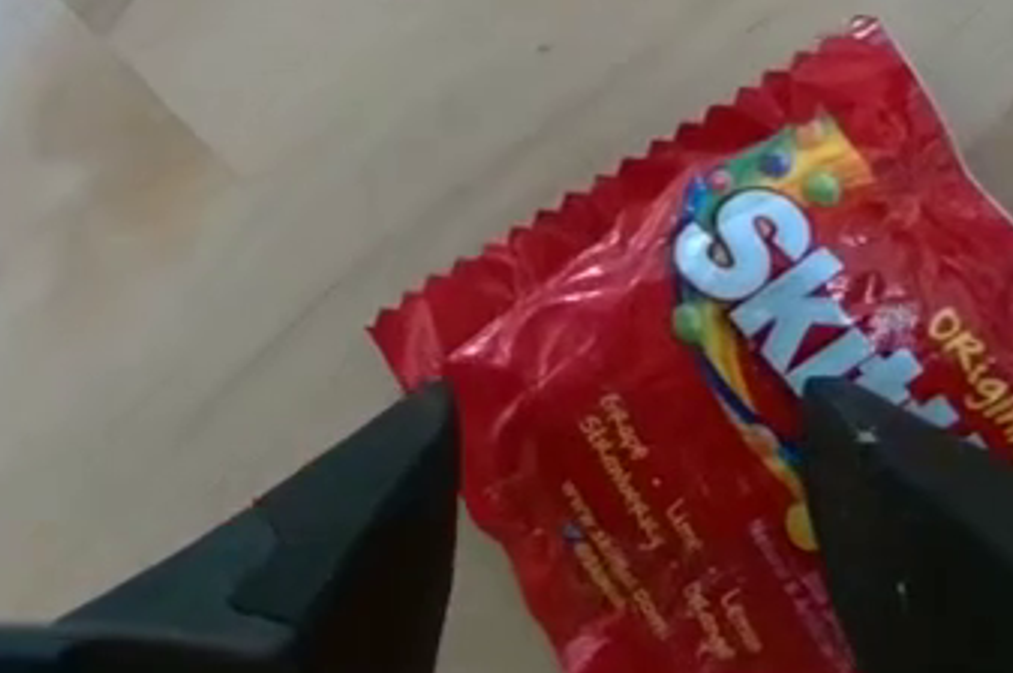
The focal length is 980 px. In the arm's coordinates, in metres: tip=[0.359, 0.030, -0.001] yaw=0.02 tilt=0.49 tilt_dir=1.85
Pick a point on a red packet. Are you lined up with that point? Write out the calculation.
Red packet: pixel (789, 253)
Where the gripper would land: (637, 421)
Gap right in the image ≈ 0.017 m
Gap up in the image ≈ 0.018 m
Image right, in the arm's axes = (cos(yaw), sin(yaw)) = (cos(0.02), sin(0.02)) = (1.000, 0.020)
Image up, in the arm's axes = (-sin(yaw), cos(yaw)) = (-0.020, 1.000)
Move = gap right × image right + gap up × image up = 0.017 × (1.000, 0.020) + 0.018 × (-0.020, 1.000) = (0.017, 0.018) m
Goal = tip + move = (0.359, 0.030) + (0.017, 0.018) = (0.376, 0.048) m
Distance to move = √(0.017² + 0.018²) = 0.025 m
Lined up (within 0.02 m)? 0.025 ≥ 0.02, so no
